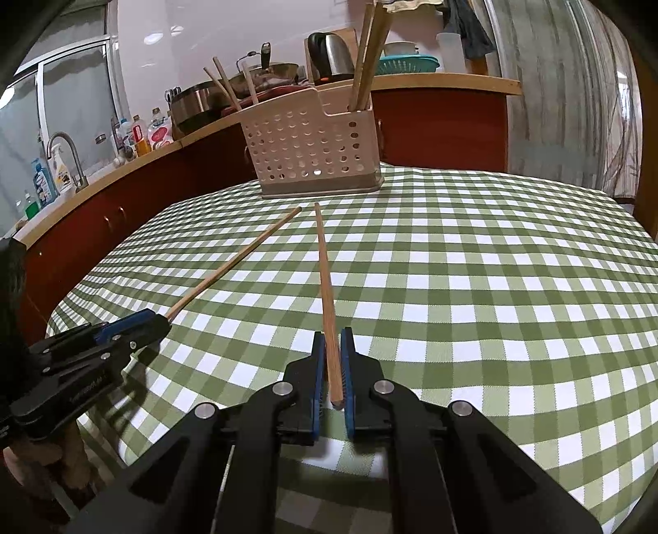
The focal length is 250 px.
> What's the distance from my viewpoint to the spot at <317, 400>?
7.7 cm
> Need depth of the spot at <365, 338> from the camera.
13.3 cm
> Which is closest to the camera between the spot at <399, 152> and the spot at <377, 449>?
the spot at <377, 449>
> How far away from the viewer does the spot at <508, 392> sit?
8.5 cm
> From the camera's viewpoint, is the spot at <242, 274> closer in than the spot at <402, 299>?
no
